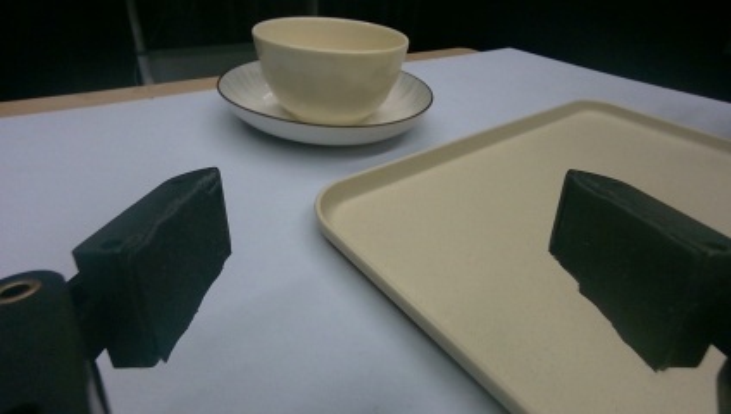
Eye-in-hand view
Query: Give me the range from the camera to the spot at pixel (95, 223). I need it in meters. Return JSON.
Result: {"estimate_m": 0.196}
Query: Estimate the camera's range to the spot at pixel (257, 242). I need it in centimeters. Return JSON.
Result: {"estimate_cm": 19.7}
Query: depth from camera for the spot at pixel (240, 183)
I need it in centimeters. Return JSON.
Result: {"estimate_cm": 24.0}
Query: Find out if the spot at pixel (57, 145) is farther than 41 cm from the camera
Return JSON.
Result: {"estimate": false}
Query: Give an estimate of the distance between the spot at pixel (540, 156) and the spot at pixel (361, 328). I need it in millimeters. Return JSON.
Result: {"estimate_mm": 230}
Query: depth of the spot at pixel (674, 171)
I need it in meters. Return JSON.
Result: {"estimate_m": 0.307}
